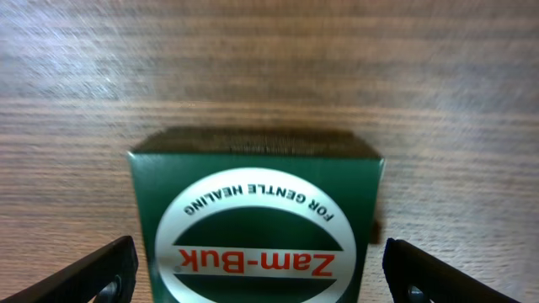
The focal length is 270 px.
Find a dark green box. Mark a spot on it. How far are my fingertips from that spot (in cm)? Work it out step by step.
Where the fingertips would meet: pixel (266, 250), depth ~ 9.5 cm
Dark green box: pixel (257, 196), depth ~ 7.1 cm
Forward = object depth - fingertip depth = 7.1 - 9.5 = -2.4 cm
Right of the fingertips ~ -0.2 cm
Down from the fingertips ~ -2.3 cm
Total distance = sqrt(forward**2 + right**2 + down**2) = sqrt((-2.4)**2 + (-0.2)**2 + (-2.3)**2) = 3.3 cm
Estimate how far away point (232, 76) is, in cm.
8.9
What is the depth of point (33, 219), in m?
0.108
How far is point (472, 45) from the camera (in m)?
0.084
